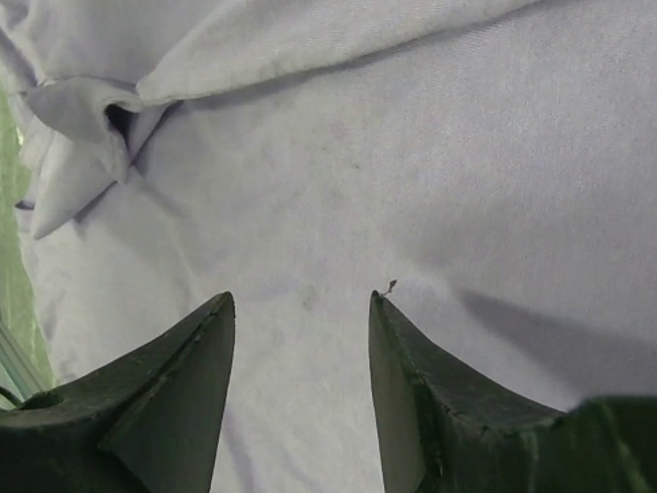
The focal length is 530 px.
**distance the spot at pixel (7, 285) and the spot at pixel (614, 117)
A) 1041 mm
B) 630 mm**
B

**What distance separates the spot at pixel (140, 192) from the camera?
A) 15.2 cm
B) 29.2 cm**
B

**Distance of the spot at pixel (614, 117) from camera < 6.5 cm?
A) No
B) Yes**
A

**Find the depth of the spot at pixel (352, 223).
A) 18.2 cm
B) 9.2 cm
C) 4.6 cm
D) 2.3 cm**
A

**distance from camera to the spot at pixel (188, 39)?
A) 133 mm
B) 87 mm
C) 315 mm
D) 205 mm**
D

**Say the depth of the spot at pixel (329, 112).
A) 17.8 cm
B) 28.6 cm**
A

